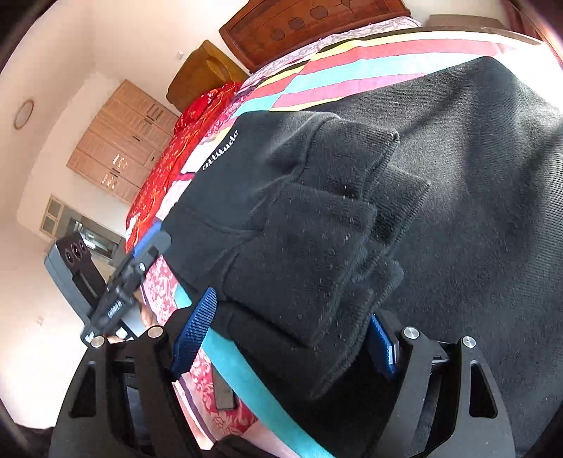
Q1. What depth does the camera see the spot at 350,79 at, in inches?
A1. 9.5

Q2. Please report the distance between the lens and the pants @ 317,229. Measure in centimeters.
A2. 12.1

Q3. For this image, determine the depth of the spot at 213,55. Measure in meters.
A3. 1.508

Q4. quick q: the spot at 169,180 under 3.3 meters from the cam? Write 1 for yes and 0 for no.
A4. 1

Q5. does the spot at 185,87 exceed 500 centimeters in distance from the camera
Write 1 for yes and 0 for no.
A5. 0

